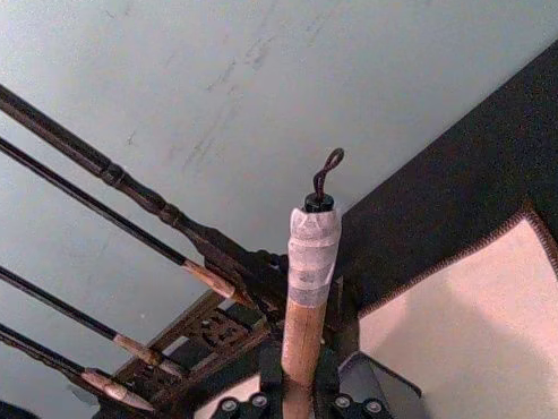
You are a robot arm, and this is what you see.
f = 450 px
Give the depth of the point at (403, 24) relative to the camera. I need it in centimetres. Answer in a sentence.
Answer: From the lens, the point at (403, 24) is about 35.5 cm away.
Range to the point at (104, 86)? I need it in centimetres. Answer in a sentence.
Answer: The range from the camera to the point at (104, 86) is 43.1 cm.
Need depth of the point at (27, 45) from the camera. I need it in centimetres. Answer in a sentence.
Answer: In camera coordinates, the point at (27, 45) has a depth of 41.6 cm.
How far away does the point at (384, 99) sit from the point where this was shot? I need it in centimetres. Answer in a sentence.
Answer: Relative to the camera, the point at (384, 99) sits at a depth of 39.6 cm.
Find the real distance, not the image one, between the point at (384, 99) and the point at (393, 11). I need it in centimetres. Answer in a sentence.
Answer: The distance separating the point at (384, 99) and the point at (393, 11) is roughly 7.3 cm.
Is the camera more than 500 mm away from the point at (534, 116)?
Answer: no
